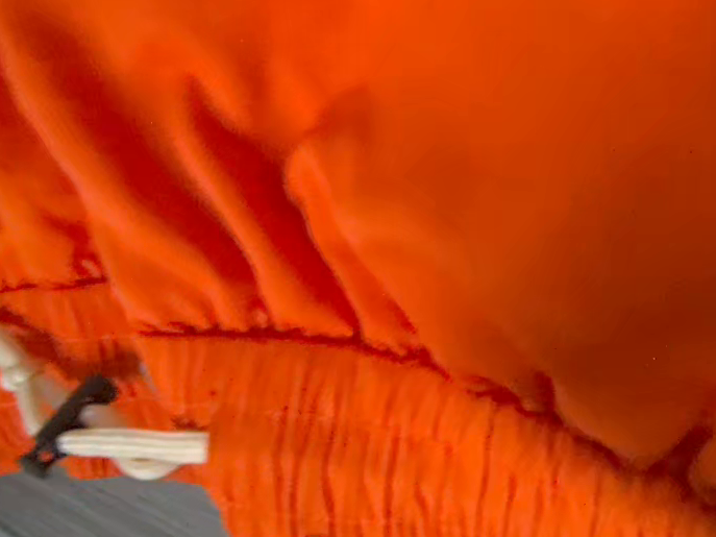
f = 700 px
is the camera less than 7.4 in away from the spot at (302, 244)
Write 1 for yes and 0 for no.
1
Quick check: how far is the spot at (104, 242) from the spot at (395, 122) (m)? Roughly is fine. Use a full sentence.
The vector from the spot at (104, 242) to the spot at (395, 122) has a length of 0.07 m.
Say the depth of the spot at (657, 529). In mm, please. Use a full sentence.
In camera coordinates, the spot at (657, 529) has a depth of 113 mm.
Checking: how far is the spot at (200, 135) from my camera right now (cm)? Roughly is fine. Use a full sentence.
The estimated depth of the spot at (200, 135) from the camera is 14 cm.
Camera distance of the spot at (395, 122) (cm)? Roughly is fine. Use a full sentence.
Seen from the camera, the spot at (395, 122) lies at a depth of 12 cm.
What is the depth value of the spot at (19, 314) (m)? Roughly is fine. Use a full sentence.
The spot at (19, 314) appears at a camera distance of 0.22 m.
